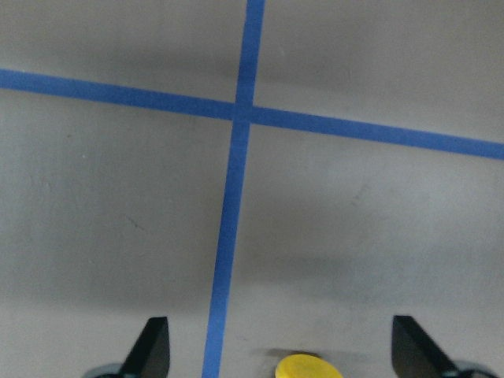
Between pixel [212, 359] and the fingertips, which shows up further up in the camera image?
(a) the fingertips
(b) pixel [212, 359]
(a)

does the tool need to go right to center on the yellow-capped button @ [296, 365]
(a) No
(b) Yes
(b)

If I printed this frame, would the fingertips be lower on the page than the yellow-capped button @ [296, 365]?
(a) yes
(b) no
(b)

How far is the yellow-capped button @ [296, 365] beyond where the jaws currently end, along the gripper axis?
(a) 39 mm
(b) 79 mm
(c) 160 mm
(a)

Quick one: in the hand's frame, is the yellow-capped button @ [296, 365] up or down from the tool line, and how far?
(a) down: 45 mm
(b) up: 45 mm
(a)

